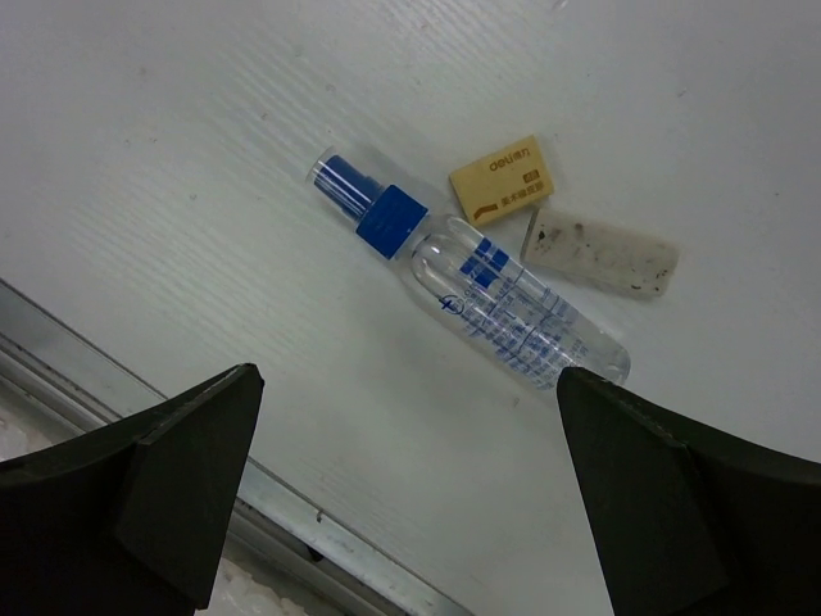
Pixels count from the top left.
At which pixel can you see a metal rail, and how far away, in centimetres?
column 296, row 515, 22.6 cm
Locate the dirty white eraser with one point.
column 599, row 252
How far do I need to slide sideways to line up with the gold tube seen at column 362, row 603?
Gold tube not found
Where in the image do you see a blue-and-white tube, and how far from the camera (in centimetres)?
column 468, row 275, 17.5 cm
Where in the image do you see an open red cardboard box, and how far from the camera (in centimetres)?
Not in this picture
Locate a tan eraser with one point.
column 503, row 180
